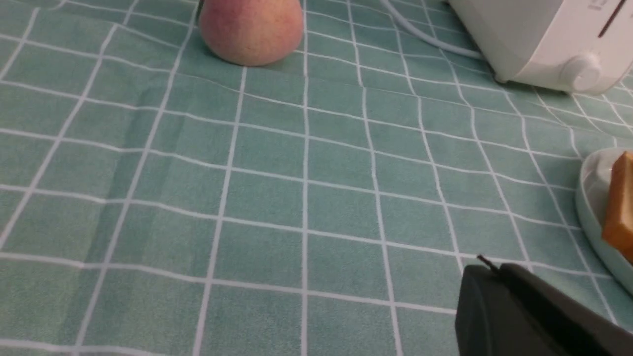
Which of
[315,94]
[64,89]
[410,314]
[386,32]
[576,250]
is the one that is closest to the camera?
[410,314]

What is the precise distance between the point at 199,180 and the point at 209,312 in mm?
82

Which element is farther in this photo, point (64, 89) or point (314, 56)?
point (314, 56)

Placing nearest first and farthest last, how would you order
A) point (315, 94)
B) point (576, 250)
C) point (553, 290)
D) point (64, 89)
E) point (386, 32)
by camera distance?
point (553, 290) < point (64, 89) < point (576, 250) < point (315, 94) < point (386, 32)

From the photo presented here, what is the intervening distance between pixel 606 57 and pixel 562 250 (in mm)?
213

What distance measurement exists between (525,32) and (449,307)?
0.275 m

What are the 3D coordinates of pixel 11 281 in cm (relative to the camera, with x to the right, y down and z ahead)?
(-13.2, 4.2, 19.3)

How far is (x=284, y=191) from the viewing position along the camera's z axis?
10.56 inches

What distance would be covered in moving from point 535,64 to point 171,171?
32.8cm

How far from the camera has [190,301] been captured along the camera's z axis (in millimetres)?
206

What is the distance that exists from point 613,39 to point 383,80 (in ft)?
0.671

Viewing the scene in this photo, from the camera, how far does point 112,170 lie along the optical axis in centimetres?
24.7

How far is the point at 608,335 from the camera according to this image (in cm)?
8.5

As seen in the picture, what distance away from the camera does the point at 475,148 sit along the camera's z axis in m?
0.357

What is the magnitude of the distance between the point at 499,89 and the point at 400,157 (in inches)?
6.86

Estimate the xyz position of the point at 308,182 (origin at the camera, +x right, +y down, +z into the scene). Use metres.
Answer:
(-0.007, -0.001, 0.279)

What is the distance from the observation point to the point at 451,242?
278 mm

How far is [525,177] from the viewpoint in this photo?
0.348m

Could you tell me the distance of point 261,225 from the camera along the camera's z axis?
0.246 metres

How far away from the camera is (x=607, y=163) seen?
1.228 feet

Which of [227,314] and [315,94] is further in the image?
[315,94]

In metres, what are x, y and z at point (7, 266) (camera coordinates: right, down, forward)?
(-0.137, 0.036, 0.197)

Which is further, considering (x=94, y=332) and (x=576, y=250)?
(x=576, y=250)
